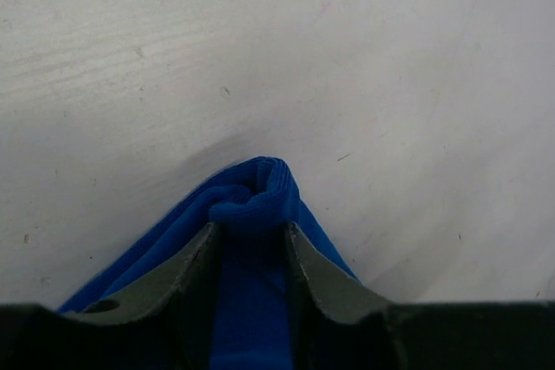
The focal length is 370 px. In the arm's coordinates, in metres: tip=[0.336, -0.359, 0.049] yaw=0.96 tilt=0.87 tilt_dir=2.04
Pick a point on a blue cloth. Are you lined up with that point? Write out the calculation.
Blue cloth: pixel (245, 329)
Where the gripper would land if it went straight down: (248, 224)
Error right in the image ~ 0.009 m
Error up in the image ~ -0.060 m
Image right, in the arm's axes = (cos(yaw), sin(yaw)) = (cos(0.96), sin(0.96)) = (0.574, 0.819)
Image up, in the arm's axes = (-sin(yaw), cos(yaw)) = (-0.819, 0.574)
Move = error right * image right + error up * image up = 0.009 * (0.574, 0.819) + (-0.060) * (-0.819, 0.574) = (0.054, -0.027) m
New position = tip + move = (0.336, -0.359) + (0.054, -0.027) = (0.390, -0.386) m
Distance to move = sqrt(0.054**2 + (-0.027)**2) = 0.060 m
Lined up (within 0.02 m)? 0.060 >= 0.02, so no
